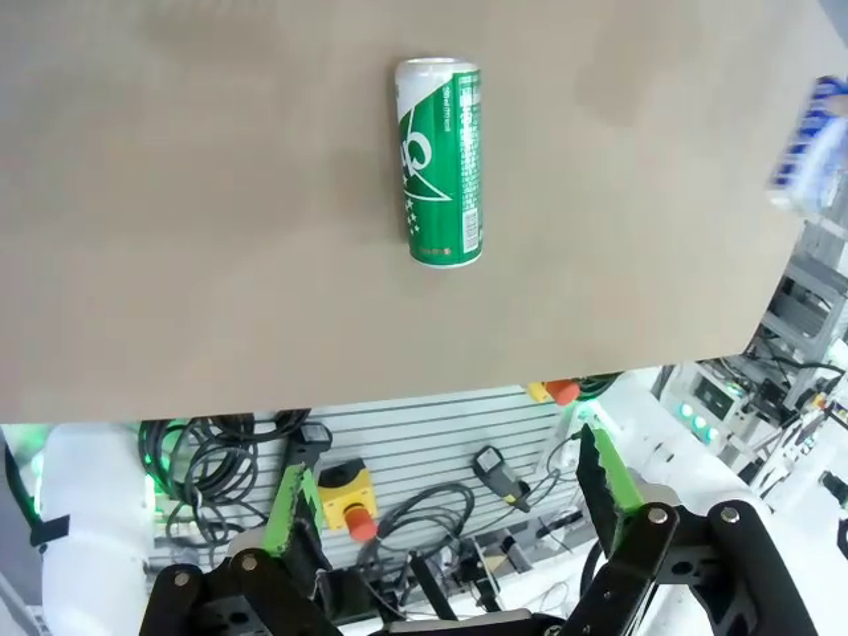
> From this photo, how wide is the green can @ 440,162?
~50 mm
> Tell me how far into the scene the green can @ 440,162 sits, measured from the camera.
~278 mm
